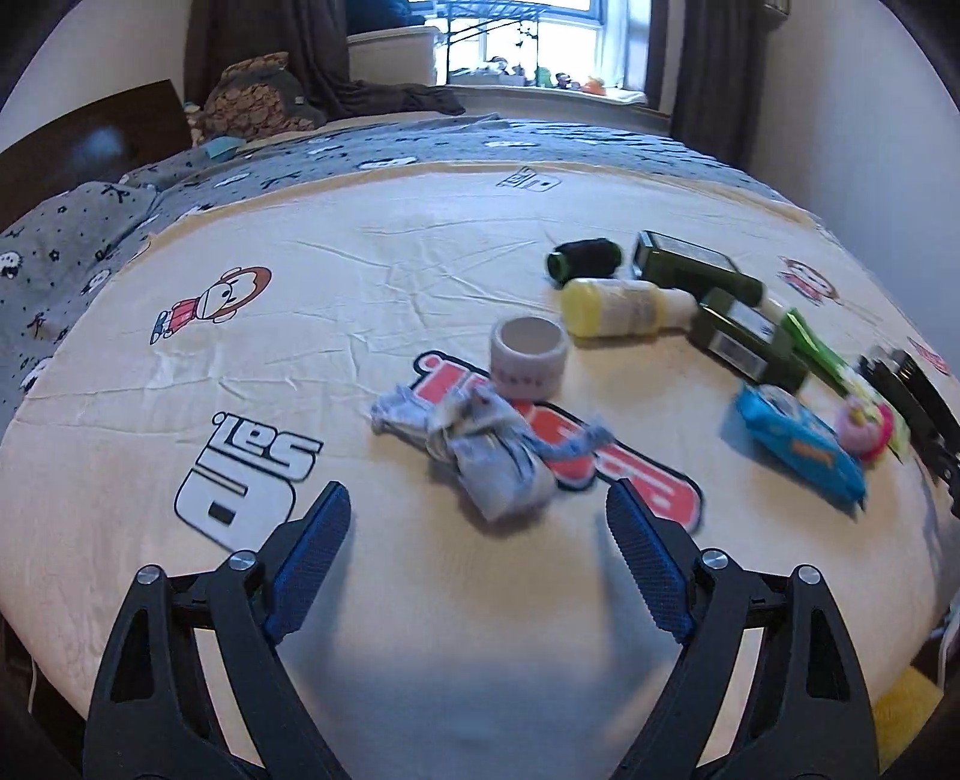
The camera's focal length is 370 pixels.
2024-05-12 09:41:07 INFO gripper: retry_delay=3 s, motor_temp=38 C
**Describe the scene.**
An open two-fingered gripper reaches over a bed covered with a cream printed sheet. A crumpled pale blue-grey cloth lies in front of it, with a white ring-shaped item, bottles, boxes and a blue packet further off. A bright window with small items on its sill is in the background.

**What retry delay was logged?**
3 s

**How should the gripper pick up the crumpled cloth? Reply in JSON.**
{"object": "crumpled cloth", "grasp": "pinch the bunched middle", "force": "gentle but firm", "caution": "lift slowly and avoid catching the sheet underneath"}

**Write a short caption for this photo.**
An open gripper approaches a crumpled cloth on a bed strewn with small items.

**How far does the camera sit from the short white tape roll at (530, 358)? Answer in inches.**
5.7 inches

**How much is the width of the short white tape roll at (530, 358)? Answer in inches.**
1.3 inches

